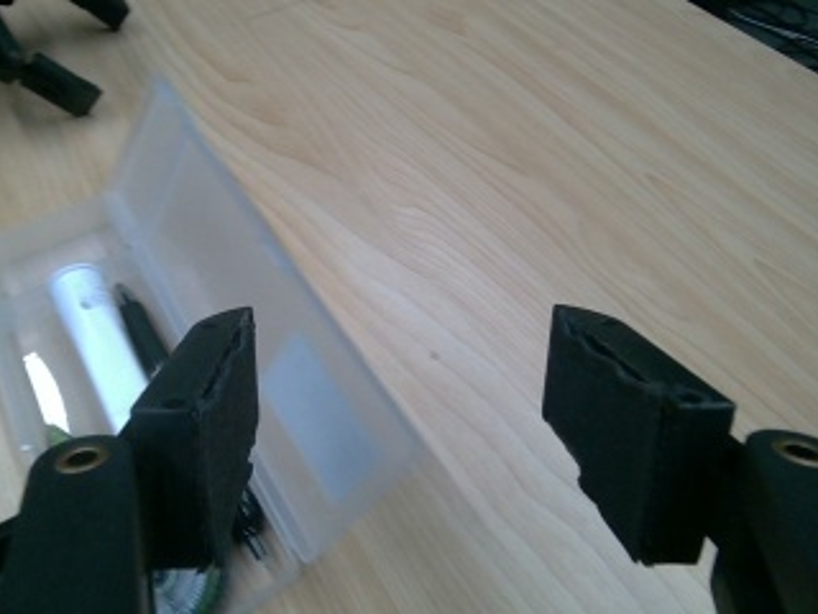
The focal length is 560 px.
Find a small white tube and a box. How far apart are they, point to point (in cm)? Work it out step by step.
Small white tube: pixel (90, 315), depth ≈ 25.7 cm
Box: pixel (172, 234), depth ≈ 29.2 cm
Difference in the image plane ≈ 5.0 cm
Depth difference = 29.2 − 25.7 = 3.5 cm
Distance = √(difference in the image plane² + depth difference²) = √(5.0² + 3.5²) = 6.1 cm
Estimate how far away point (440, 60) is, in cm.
38.7
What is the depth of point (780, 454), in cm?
6.4
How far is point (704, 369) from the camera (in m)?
0.260
